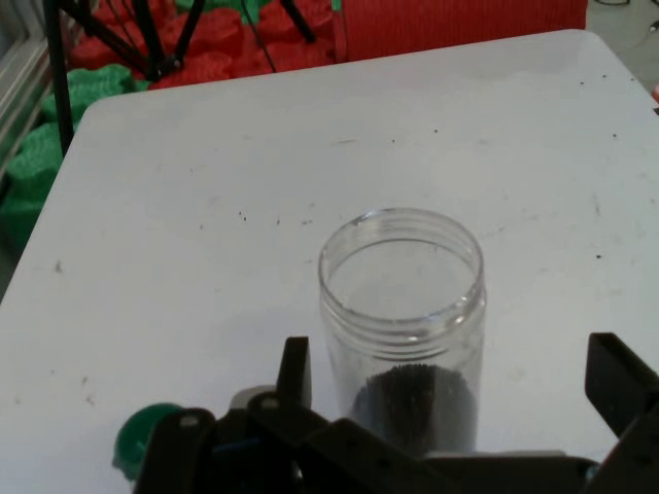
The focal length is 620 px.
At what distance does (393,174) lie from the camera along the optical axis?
1.897 ft

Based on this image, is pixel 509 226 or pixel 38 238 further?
pixel 38 238

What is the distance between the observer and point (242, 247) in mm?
530

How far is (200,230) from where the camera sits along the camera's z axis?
1.821 ft

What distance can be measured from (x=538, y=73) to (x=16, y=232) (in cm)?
65.7

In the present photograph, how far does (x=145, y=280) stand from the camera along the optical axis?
514 millimetres

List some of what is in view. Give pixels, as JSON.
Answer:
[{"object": "clear open jar", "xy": [401, 308]}]

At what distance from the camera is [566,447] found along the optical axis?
0.361 meters

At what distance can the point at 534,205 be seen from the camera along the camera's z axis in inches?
20.47

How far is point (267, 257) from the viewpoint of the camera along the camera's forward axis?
51.7 centimetres

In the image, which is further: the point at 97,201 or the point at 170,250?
the point at 97,201

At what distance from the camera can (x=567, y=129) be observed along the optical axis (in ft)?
1.947

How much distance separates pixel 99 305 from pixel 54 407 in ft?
0.306

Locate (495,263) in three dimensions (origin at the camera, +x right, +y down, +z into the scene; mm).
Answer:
(127, 12, 477)

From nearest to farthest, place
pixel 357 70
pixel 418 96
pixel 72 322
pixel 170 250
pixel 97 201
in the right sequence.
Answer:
pixel 72 322 → pixel 170 250 → pixel 97 201 → pixel 418 96 → pixel 357 70

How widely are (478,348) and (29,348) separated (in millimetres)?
370

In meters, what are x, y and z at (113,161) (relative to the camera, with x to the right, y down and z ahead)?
(-0.226, -0.091, 0.657)

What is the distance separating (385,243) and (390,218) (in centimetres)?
1.1
